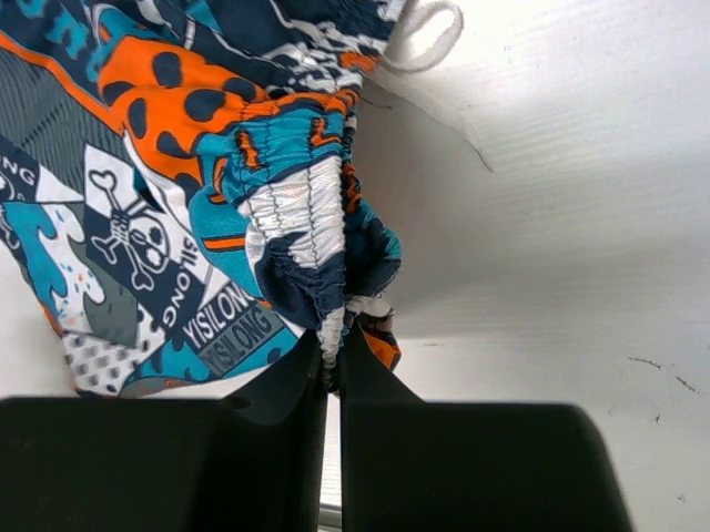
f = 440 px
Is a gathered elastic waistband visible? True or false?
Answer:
true
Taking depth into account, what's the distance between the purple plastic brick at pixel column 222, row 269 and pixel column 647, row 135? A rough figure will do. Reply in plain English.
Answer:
I can't tell, because I don't see any purple plastic brick.
